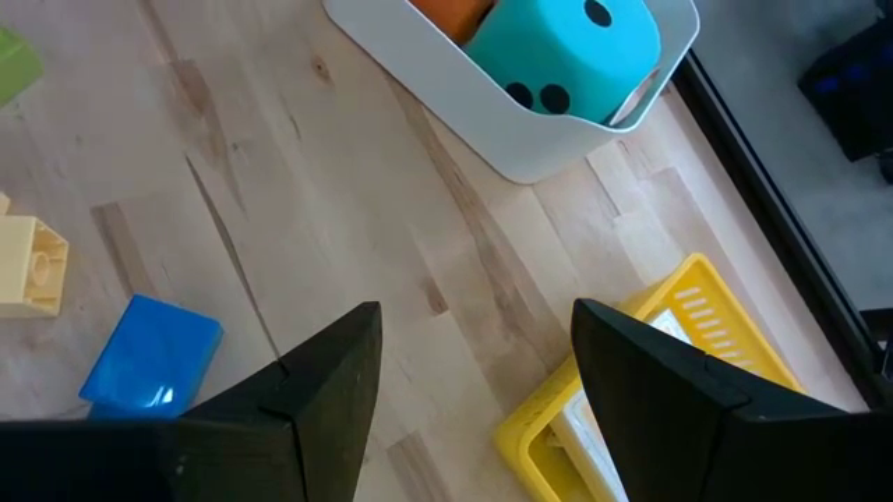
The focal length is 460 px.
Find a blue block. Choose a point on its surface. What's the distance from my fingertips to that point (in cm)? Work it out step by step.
Where the fingertips would meet: at (489, 326), depth ~ 10.9 cm
Blue block: at (144, 381), depth ~ 15.9 cm
Ahead = object depth - fingertip depth = 15.9 - 10.9 = 5.0 cm
Right of the fingertips ~ -11.7 cm
Down from the fingertips ~ 2.8 cm
Distance = sqrt(ahead**2 + right**2 + down**2) = sqrt(5.0**2 + (-11.7)**2 + 2.8**2) = 13.0 cm
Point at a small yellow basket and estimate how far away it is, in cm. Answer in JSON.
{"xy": [692, 293], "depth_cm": 25.3}
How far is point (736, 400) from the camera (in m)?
0.060
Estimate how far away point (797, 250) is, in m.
0.347
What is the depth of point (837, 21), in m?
2.401
